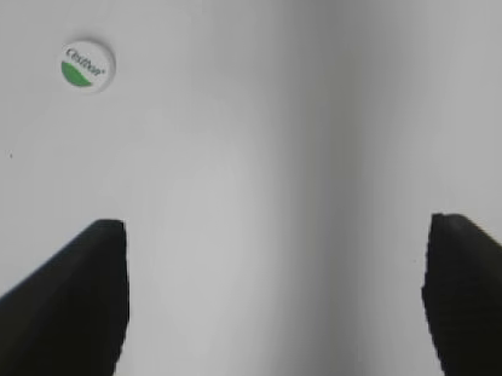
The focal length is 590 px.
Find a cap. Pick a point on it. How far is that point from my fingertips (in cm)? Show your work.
Where the fingertips would meet: at (281, 261), depth ≈ 12.1 cm
Cap: at (86, 67), depth ≈ 34.9 cm
Forward = object depth − fingertip depth = 34.9 − 12.1 = 22.8 cm
Right of the fingertips ≈ -11.6 cm
Down from the fingertips ≈ -6.7 cm
Straight-line distance = √(forward² + right² + down²) = √(22.8² + (-11.6)² + (-6.7)²) = 26.4 cm
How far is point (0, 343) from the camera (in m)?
0.076
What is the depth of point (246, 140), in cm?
36.0
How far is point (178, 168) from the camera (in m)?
0.360
